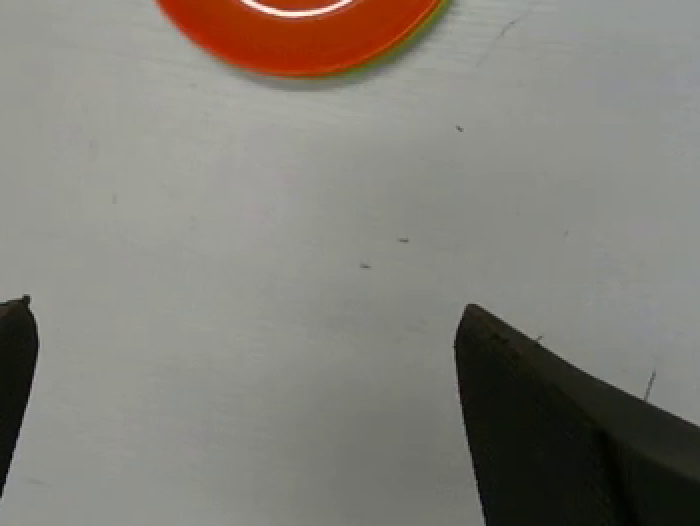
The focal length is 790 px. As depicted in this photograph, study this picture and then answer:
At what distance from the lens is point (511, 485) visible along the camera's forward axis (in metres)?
0.12

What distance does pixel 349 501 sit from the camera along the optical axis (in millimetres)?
396

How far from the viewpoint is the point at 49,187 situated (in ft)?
1.25

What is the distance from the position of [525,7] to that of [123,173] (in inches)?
8.01

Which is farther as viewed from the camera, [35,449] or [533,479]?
[35,449]

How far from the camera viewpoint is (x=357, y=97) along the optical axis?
0.36 meters

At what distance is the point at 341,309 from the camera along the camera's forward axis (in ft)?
1.25

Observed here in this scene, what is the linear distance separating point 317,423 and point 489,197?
13.8 centimetres

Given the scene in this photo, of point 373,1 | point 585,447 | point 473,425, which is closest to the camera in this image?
point 585,447

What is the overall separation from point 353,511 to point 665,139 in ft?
0.75

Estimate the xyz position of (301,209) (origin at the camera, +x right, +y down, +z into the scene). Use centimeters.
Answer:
(-2.4, -2.6, 37.4)

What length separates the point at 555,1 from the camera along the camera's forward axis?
13.84 inches

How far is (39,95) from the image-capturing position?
1.223 ft

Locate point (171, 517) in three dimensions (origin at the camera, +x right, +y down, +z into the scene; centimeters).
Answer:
(-9.3, 13.2, 40.4)

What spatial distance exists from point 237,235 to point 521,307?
0.454ft

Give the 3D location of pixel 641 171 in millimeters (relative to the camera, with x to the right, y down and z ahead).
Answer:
(130, -41, 362)

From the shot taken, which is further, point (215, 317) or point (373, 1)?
point (215, 317)

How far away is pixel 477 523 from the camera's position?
15.49 inches

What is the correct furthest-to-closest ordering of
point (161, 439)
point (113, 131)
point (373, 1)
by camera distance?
point (161, 439)
point (113, 131)
point (373, 1)

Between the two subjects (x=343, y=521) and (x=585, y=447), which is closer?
(x=585, y=447)

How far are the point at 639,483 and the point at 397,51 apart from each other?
0.999ft

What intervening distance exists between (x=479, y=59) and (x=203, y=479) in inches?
9.70

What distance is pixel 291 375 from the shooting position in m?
0.39
